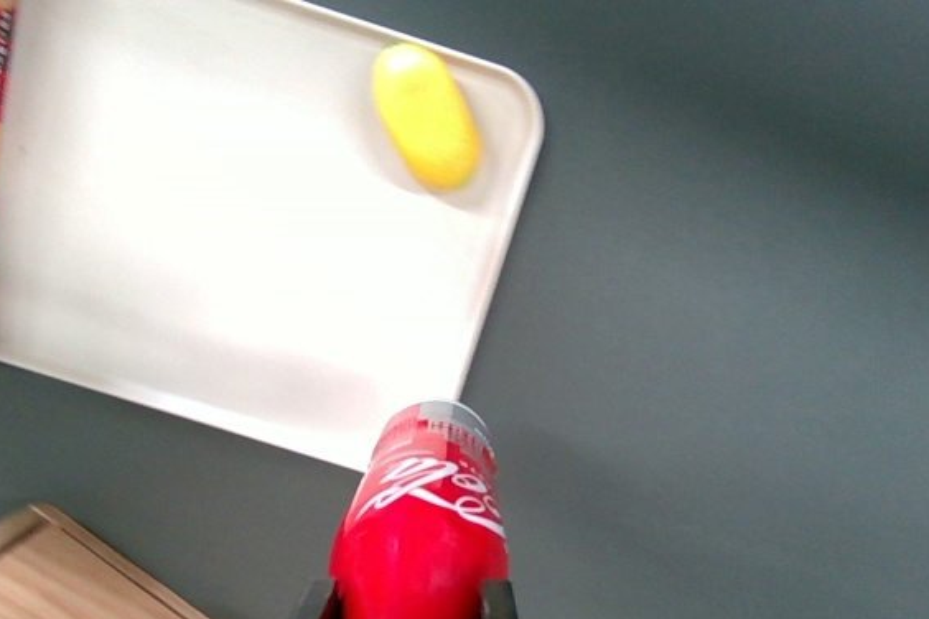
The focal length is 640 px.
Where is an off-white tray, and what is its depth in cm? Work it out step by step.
Pixel: (236, 313)
Edges: (2, 136), (494, 286)
Size in the image = sqrt((494 - 2)^2 + (286 - 136)^2) = 514 px
Actual size: about 32.1 cm
Distance from the camera = focal length * actual size / size in the image = 640 * 32.1 / 514 = 40.0 cm
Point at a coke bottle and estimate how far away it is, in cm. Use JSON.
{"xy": [420, 544], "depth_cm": 15.5}
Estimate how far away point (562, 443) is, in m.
0.430
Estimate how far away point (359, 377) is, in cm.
42.3
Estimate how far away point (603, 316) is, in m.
0.408
